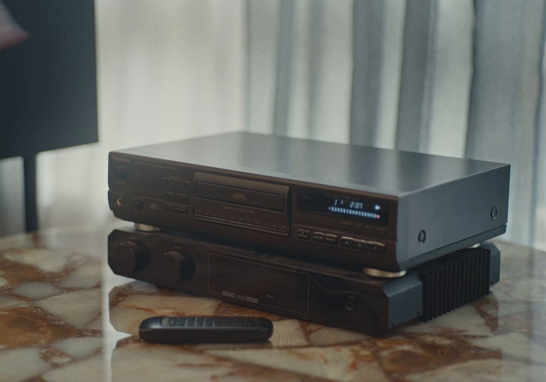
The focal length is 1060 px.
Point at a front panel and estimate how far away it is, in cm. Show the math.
Pixel: (257, 210)
Opposite edges: (109, 181), (394, 236)
Size in the image = √((394 − 109)² + (236 − 181)²) = 290 px
Actual size ≈ 35.6 cm
Depth = focal length × actual size / size in the image = 1060 × 35.6 / 290 = 130.1 cm
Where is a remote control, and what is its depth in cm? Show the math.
Pixel: (204, 329)
Opposite edges: (139, 330), (272, 329)
Size in the image = √((272 − 139)² + (330 − 329)²) = 133 px
Actual size ≈ 15.4 cm
Depth = focal length × actual size / size in the image = 1060 × 15.4 / 133 = 122.7 cm
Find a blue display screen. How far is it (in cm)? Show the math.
Pixel: (343, 206)
Opposite edges: (297, 198), (387, 213)
Size in the image = √((387 − 297)² + (213 − 198)²) = 91 px
Actual size ≈ 10.5 cm
Depth = focal length × actual size / size in the image = 1060 × 10.5 / 91 = 122.3 cm
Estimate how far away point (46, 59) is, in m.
1.802
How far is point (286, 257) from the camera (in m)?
1.308
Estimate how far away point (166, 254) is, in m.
1.374
